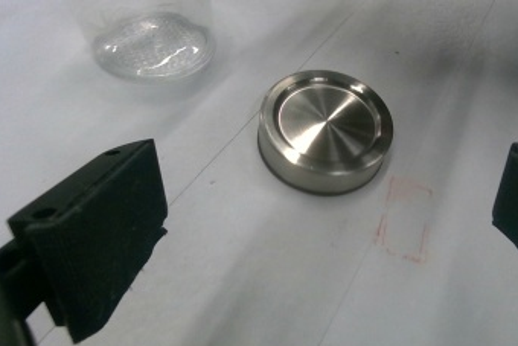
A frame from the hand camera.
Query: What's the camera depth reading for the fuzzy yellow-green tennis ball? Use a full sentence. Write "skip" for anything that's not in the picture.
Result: skip
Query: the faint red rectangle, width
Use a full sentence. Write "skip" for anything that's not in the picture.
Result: For the faint red rectangle, the width is 2.3 centimetres.
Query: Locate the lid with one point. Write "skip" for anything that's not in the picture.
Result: 326,130
